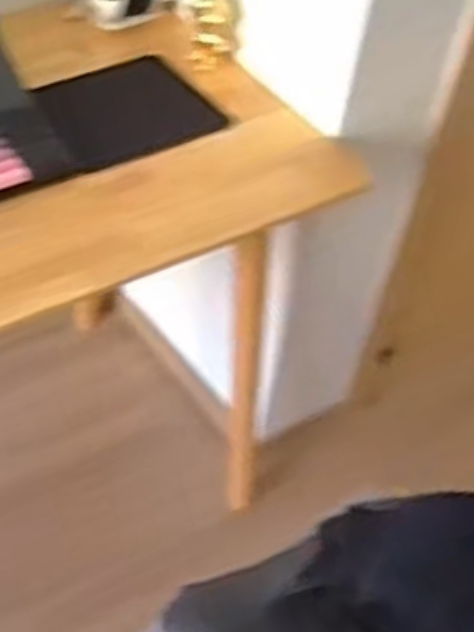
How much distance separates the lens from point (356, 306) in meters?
1.800

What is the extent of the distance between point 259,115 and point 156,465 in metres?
0.965

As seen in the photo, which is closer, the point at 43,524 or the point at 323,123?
the point at 323,123

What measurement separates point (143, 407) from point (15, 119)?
931mm

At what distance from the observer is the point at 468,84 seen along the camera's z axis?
1.734m

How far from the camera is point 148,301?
7.219ft

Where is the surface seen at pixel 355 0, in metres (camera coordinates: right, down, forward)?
(0.153, -0.416, 1.387)

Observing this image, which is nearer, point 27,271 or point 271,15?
point 27,271

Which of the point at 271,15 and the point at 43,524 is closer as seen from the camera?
the point at 271,15

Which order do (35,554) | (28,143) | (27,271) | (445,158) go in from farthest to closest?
(35,554), (445,158), (28,143), (27,271)

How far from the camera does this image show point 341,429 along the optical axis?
6.801ft

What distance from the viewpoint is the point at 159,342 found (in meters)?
2.203

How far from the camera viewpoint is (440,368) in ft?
6.760

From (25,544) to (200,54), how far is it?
106.4 cm

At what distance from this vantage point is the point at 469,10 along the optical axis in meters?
1.464

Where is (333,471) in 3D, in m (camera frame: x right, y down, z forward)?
(0.192, 0.317, 2.100)

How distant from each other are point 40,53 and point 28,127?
0.153 meters

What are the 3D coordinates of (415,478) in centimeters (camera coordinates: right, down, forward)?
(35.4, 32.7, 210.2)

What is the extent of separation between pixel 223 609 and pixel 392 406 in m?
1.020

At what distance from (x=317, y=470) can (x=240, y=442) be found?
0.317m

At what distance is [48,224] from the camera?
1238mm

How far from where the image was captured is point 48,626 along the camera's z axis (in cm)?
206.6

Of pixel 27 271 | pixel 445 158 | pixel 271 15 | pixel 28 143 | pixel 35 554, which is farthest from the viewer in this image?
pixel 35 554
